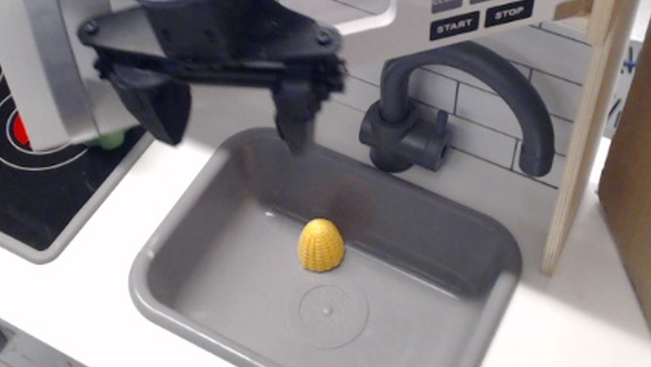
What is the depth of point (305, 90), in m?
0.349
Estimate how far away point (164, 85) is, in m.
0.389
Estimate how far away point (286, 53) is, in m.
0.342
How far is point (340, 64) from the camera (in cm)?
35.8
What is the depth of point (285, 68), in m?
0.352
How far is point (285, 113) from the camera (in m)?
0.360
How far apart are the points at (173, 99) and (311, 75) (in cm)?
7.4
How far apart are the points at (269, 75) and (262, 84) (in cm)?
0.7
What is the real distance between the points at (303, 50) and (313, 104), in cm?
2.7
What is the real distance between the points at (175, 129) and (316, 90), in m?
0.074
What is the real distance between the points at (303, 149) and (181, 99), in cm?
6.0
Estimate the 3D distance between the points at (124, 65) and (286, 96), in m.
0.067
